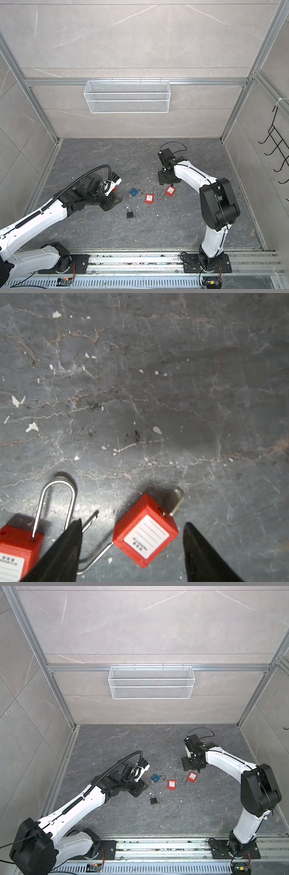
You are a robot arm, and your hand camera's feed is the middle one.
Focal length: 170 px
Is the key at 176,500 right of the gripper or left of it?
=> right
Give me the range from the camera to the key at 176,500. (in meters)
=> 0.149
